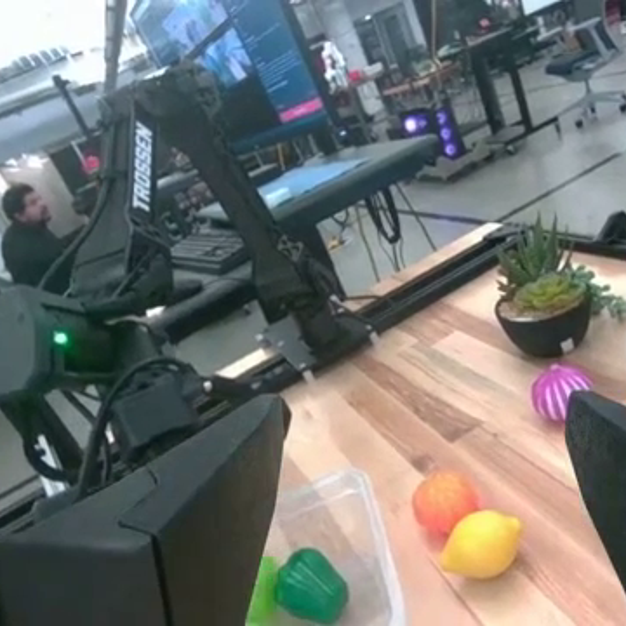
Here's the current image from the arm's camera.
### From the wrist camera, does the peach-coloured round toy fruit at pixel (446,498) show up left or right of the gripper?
right

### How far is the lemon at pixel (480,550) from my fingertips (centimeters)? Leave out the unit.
32

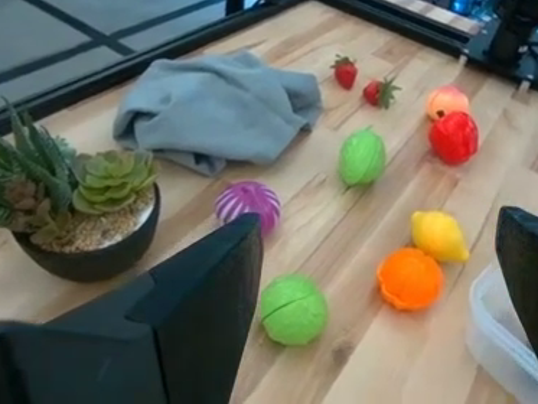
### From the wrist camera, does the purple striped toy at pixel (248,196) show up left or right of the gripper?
left

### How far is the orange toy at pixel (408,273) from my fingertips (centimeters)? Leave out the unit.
29

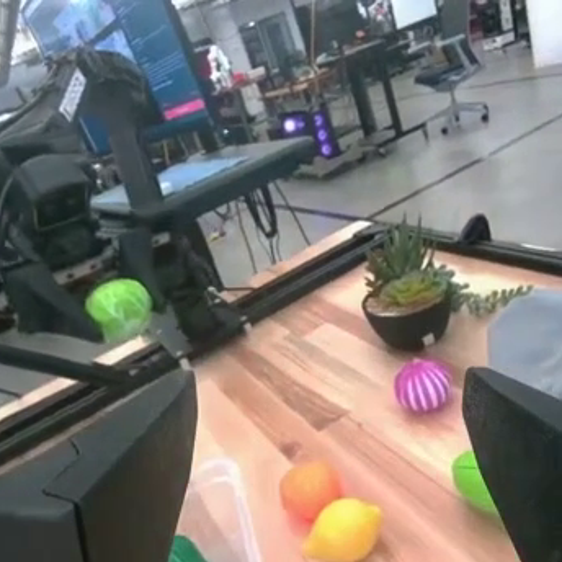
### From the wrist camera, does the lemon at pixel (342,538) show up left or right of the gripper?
right

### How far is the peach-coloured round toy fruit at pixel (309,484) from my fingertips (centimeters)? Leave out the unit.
35

